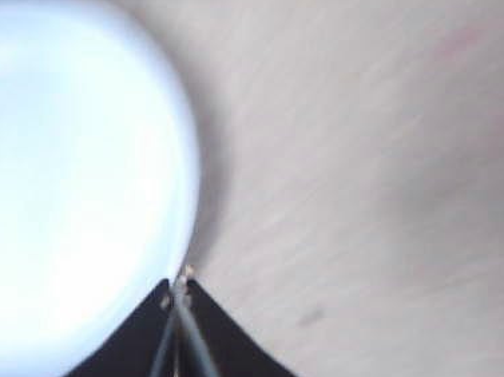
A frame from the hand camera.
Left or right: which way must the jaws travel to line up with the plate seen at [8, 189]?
left
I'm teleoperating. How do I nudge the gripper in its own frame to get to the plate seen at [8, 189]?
85 mm to the left / 43 mm down / 176 mm forward
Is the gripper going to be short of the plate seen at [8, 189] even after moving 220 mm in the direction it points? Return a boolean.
false
